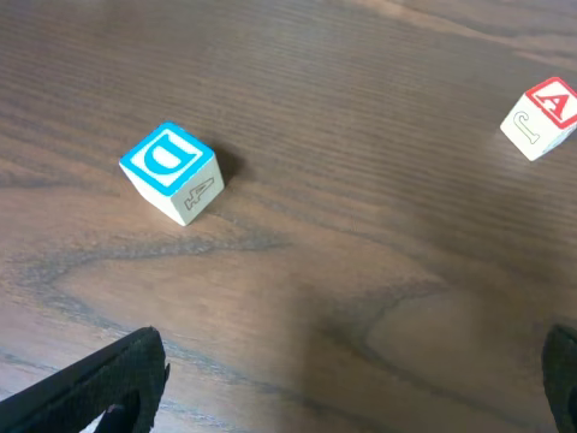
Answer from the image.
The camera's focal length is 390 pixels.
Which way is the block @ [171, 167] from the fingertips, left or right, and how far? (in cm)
Lining my fingers up with the block @ [171, 167] takes a sideways move of 7.6cm left.
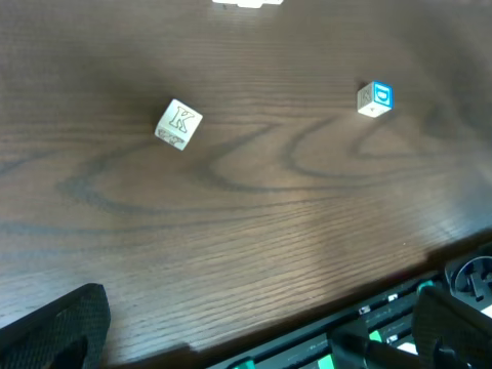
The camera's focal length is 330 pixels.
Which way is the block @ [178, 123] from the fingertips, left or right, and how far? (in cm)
Lining my fingers up with the block @ [178, 123] takes a sideways move of 7.0cm left.
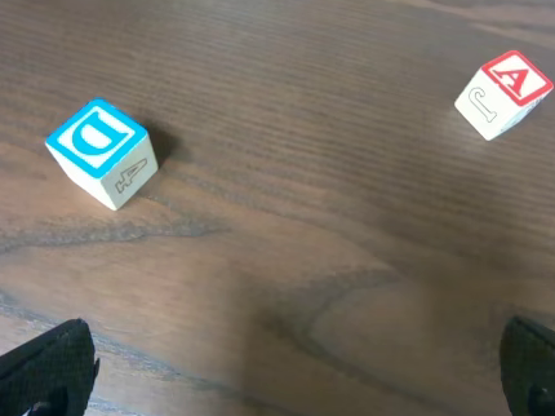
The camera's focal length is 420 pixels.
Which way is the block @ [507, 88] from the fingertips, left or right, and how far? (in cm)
Lining my fingers up with the block @ [507, 88] takes a sideways move of 10.8cm right.
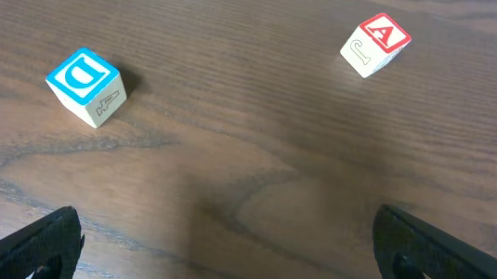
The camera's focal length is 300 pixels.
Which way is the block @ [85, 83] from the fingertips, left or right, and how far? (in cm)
Lining my fingers up with the block @ [85, 83] takes a sideways move of 7.6cm left.
